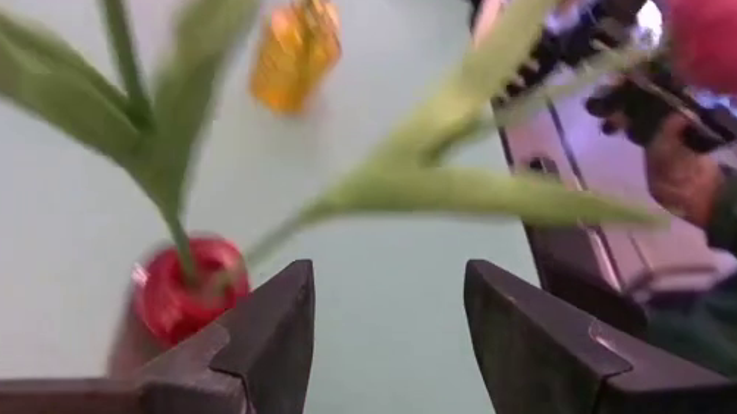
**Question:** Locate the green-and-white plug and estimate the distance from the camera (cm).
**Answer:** no green-and-white plug visible

**Question:** What's the camera depth reading for the spot at pixel x=527, y=254?
**Answer:** 54.0 cm

**Question:** Does the red vase appear closer to the camera than the spot at pixel x=121, y=301 in this picture? (yes/no)
**Answer:** yes

**Question:** Work out how far the spot at pixel x=285, y=311 is from the spot at pixel x=433, y=21.
**Answer:** 74.5 cm

